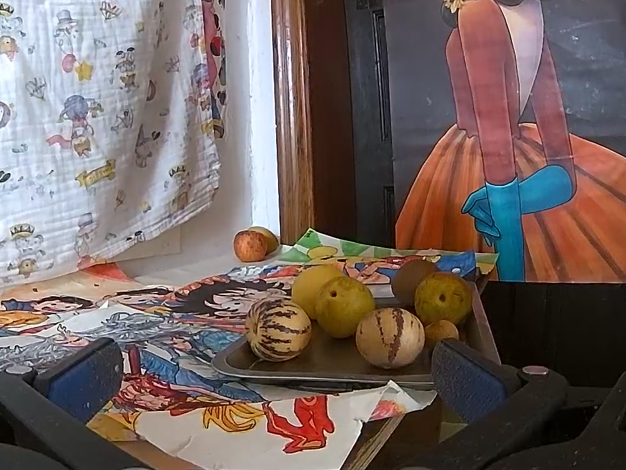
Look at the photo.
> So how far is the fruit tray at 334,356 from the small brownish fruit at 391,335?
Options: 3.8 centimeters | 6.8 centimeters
6.8 centimeters
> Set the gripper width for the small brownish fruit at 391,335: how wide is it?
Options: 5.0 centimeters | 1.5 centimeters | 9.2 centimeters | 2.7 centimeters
5.0 centimeters
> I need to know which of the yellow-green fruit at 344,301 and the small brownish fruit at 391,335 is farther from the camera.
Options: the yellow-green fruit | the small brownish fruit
the yellow-green fruit
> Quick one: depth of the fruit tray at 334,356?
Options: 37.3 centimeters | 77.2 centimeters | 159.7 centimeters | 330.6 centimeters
37.3 centimeters
